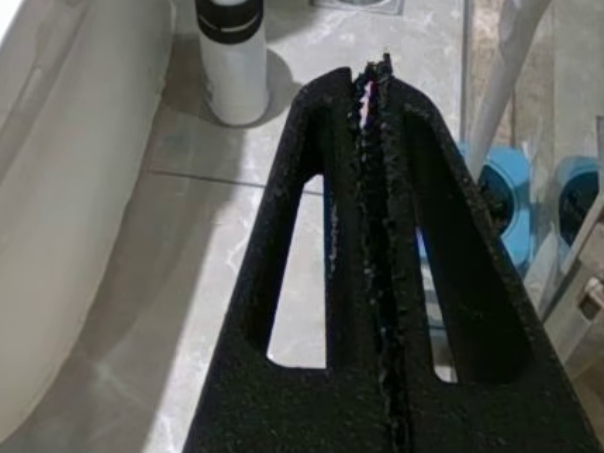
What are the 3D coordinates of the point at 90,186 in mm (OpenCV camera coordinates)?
(-177, -35, 742)

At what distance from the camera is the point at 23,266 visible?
65.7 centimetres

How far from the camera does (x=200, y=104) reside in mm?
879

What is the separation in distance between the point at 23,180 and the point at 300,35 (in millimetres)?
405

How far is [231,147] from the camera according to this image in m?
0.857

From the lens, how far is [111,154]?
77.6cm

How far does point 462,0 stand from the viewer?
3.085 feet

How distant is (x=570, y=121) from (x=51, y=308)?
415 mm

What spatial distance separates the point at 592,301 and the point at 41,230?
0.397m

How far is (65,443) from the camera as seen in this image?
2.405ft

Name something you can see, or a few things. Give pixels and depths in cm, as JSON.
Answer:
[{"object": "white bottle", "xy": [233, 4], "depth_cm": 71.9}]

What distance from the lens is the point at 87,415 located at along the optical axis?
0.743 m

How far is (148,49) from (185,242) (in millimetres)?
184

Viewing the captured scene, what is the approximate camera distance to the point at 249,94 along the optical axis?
0.827 meters

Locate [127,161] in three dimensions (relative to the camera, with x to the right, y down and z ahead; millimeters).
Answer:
(-160, -61, 809)
